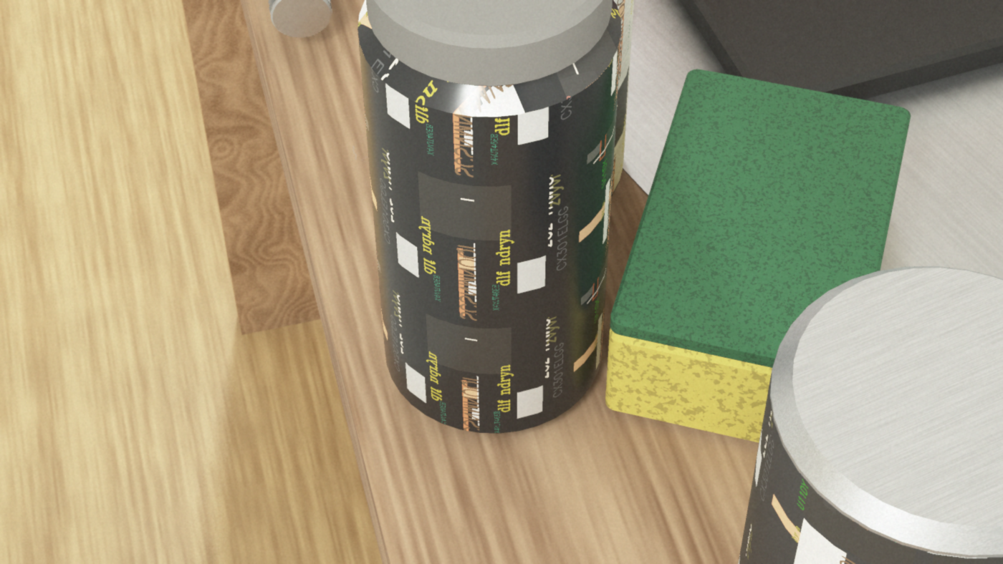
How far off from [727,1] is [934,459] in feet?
0.88

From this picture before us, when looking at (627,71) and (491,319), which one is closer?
(491,319)

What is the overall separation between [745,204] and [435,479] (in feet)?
0.37

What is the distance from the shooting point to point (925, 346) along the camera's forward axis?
38.5 cm

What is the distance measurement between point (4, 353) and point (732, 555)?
98.2 cm

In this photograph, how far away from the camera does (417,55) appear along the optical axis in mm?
404

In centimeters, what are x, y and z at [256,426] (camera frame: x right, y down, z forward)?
(-17.5, 10.4, 132.0)

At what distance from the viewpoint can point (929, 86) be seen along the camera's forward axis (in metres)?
0.59

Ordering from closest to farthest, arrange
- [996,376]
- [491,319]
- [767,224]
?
[996,376] → [491,319] → [767,224]

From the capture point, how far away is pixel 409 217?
0.44 meters

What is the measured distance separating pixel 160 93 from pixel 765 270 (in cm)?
112.2

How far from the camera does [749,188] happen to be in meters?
0.51

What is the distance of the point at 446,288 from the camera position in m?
0.46

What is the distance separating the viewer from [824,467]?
1.202 ft

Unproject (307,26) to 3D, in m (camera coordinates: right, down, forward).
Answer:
(-0.061, -0.081, 0.585)

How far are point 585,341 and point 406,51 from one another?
0.375 feet

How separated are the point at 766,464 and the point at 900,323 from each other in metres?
0.04

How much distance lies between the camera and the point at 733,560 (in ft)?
1.57

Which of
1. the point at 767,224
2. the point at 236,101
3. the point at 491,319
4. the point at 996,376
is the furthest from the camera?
the point at 236,101

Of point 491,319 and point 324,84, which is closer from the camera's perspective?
point 491,319

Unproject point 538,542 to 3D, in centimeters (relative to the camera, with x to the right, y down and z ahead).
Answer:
(1.0, 6.8, 48.3)

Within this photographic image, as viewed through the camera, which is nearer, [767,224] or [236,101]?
[767,224]

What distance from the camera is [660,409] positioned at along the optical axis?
0.50 metres
